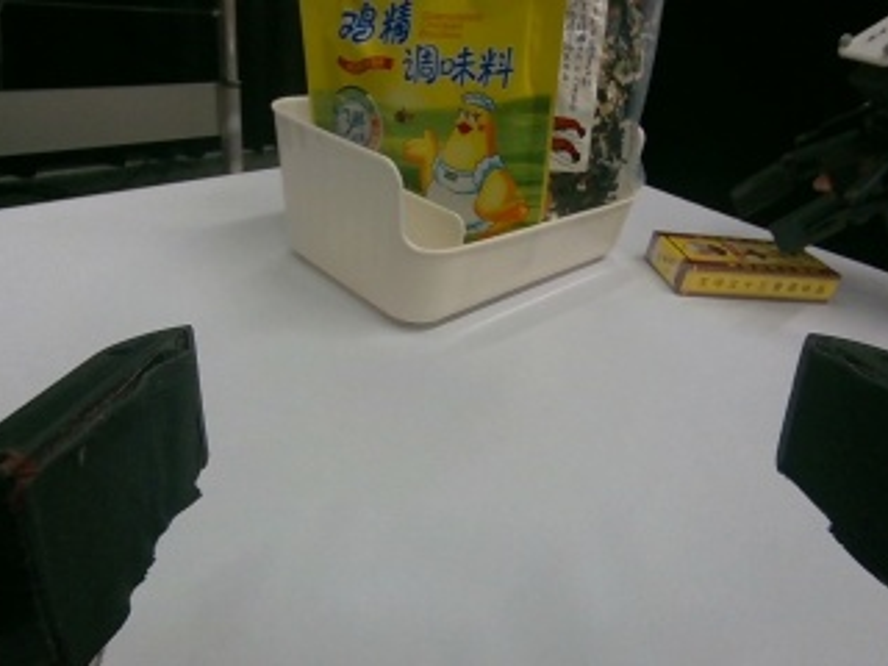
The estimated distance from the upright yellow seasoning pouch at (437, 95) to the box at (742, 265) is 0.246 m.
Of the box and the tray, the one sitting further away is the box.
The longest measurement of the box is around 0.133 m.
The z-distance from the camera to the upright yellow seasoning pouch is 0.324 m.
